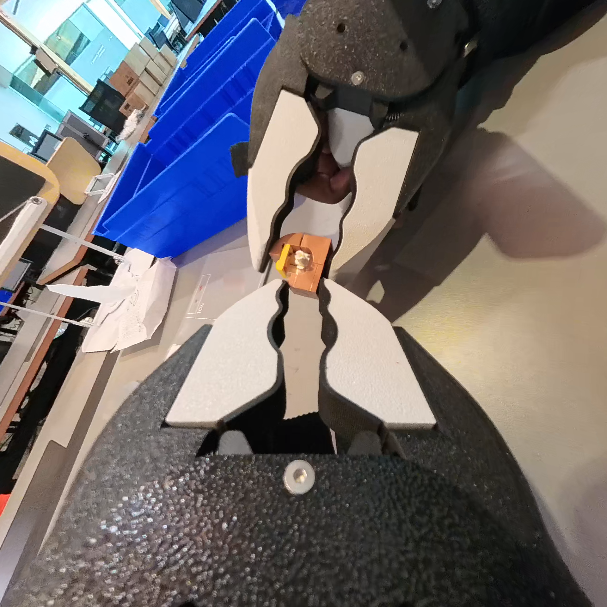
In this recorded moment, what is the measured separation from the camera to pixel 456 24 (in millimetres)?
112

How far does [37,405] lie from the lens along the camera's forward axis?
1275 mm

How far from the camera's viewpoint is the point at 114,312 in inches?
18.07

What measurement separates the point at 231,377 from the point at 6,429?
185.0cm

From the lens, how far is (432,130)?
0.398ft

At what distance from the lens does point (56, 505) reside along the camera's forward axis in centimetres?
31.9

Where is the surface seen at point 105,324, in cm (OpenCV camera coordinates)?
(-35.8, 3.8, 46.1)

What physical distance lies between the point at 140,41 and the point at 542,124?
3.307 metres

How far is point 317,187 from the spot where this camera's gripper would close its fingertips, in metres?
0.080

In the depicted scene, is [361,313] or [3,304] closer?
[361,313]

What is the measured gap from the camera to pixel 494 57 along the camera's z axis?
0.208m

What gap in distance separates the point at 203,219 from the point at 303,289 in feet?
0.850

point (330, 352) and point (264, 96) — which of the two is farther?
point (264, 96)

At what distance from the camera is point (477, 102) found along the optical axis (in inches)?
8.10

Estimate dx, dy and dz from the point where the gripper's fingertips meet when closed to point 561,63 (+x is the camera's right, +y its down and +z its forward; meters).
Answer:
(0.180, -0.156, 0.034)

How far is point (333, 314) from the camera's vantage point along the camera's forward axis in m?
0.099

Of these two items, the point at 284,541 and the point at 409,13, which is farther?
the point at 409,13

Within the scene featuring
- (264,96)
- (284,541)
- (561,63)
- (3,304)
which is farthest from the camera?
(3,304)

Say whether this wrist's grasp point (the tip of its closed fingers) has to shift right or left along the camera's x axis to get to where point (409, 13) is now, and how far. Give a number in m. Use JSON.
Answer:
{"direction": "right", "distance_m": 0.048}

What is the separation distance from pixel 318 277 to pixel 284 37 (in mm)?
118

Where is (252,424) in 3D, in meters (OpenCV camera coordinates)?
(-0.014, 0.033, 0.069)

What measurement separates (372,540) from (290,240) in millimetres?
127

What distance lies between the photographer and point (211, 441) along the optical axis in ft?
0.201

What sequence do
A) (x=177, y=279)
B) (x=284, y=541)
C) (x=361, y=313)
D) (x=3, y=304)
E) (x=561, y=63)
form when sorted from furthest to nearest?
1. (x=3, y=304)
2. (x=177, y=279)
3. (x=561, y=63)
4. (x=361, y=313)
5. (x=284, y=541)

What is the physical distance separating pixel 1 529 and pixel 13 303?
3.458 meters

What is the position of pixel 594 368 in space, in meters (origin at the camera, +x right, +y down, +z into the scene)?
(0.129, 0.029, 0.113)

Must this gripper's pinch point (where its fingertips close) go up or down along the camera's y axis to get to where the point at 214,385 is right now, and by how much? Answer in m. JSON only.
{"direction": "down", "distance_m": 0.034}
